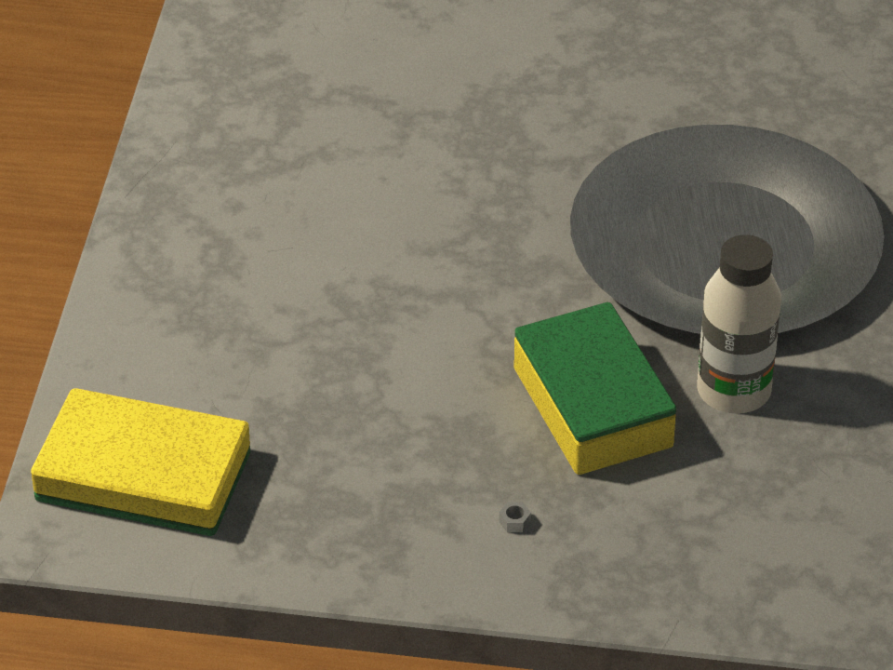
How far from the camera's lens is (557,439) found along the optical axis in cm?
180.5

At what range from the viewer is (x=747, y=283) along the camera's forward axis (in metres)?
1.76

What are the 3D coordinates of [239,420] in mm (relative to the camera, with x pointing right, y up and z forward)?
(-121, -50, 1789)

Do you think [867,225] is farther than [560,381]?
Yes

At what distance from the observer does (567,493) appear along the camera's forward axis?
1781 millimetres

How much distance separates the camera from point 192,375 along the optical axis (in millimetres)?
1850

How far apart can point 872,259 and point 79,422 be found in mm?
503

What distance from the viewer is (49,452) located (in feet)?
5.81

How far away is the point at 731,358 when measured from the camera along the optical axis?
5.891 ft

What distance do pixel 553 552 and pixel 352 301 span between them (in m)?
0.24

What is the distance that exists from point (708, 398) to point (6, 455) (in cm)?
107.3

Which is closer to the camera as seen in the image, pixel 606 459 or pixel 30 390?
pixel 606 459

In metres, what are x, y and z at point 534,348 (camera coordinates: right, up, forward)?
(0.052, -0.008, 1.818)

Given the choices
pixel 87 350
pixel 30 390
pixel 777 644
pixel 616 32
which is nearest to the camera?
pixel 777 644

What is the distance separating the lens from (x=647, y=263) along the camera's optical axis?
6.281 ft

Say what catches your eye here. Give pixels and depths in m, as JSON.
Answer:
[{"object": "bottle", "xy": [739, 328], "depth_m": 1.777}]

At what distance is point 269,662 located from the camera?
257.6 centimetres

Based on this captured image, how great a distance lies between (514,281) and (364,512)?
0.21 m
